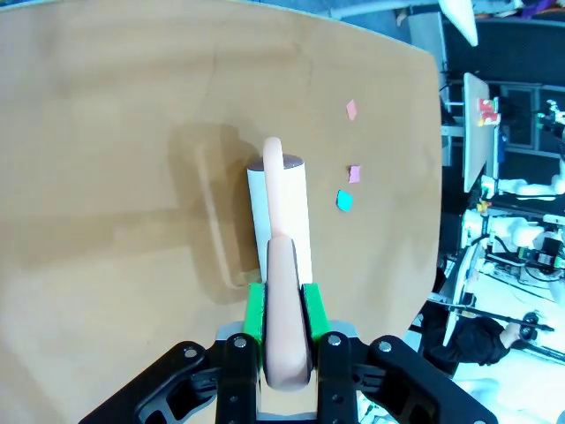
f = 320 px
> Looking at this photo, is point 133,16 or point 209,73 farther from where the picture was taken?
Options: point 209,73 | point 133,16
point 209,73
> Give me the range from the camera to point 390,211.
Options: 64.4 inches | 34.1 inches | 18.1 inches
18.1 inches
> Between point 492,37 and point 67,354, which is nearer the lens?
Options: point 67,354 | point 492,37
point 67,354
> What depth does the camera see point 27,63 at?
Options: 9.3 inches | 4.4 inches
4.4 inches
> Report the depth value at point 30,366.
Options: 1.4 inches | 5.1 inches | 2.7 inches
5.1 inches
